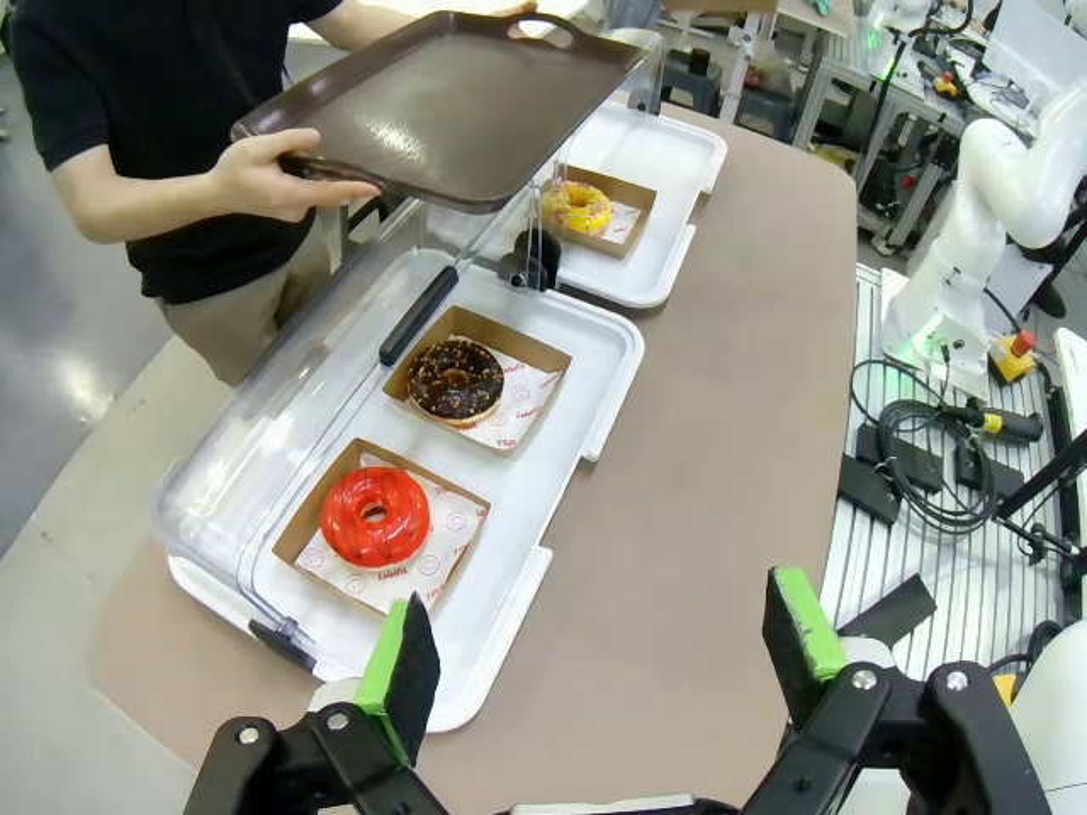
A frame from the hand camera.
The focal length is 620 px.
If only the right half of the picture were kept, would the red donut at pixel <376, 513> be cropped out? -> yes
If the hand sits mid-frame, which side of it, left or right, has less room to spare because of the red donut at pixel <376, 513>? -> left
